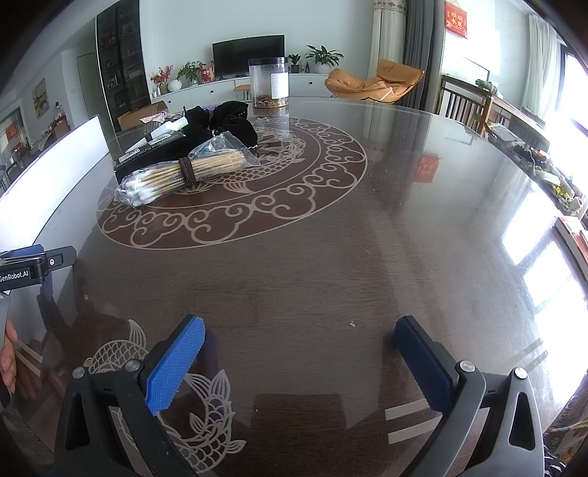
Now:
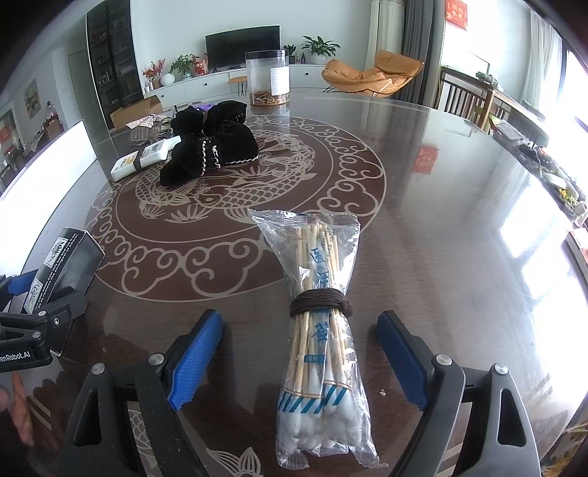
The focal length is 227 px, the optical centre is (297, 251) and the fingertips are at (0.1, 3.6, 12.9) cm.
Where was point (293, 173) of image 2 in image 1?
[285, 158]
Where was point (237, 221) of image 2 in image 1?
[234, 192]
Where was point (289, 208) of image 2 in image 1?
[278, 182]
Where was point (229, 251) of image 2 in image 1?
[225, 212]
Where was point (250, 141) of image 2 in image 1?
[250, 131]
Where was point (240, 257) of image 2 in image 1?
[234, 215]
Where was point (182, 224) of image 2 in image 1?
[187, 195]
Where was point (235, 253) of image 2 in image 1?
[230, 213]
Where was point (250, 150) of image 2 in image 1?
[250, 138]
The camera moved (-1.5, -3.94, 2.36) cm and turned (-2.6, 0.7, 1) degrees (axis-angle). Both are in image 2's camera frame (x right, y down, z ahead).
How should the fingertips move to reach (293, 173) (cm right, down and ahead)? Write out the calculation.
Same point in image 1: (285, 158)
Lens distortion: too large to triangulate
Depth ~ 21.1 cm
Right of the camera ~ -0.4 cm
Down from the camera ~ -7.5 cm
From the fingertips = (right, down, depth) - fingertips = (-0.4, -7.5, 21.1) - (0.1, 3.6, 12.9) = (-0.5, -11.1, 8.2) cm
Between the fingers? no
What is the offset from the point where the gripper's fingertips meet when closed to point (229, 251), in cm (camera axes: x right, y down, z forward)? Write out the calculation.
Same point in image 1: (225, 212)
Lens distortion: small
With the camera's turn undone = (225, 212) rotated by (2.6, -0.7, -1) degrees = (221, 202)
Parallax in y = 202 - 251 = -49 px
Pixels from centre = 202 - 251 = -49 px
Depth = (focal length * move down - pixels from centre * move ahead) / parallax = (227 * (-3.94) - (-49) * 2.36) / (-49) = (-894.38 - (-115.64)) / (-49) = -778.74 / (-49) = 15.9 cm
Right of the camera = (x - centre x) * depth / focal length = (229 - 297) * 15.9 / 227 = -4.8 cm
Down from the camera = (y - centre y) * depth / focal length = (251 - 251) * 15.9 / 227 = 0.0 cm
From the fingertips = (right, down, depth) - fingertips = (-4.8, 0.0, 15.9) - (0.1, 3.6, 12.9) = (-4.9, -3.6, 3.0) cm
Between the fingers? no
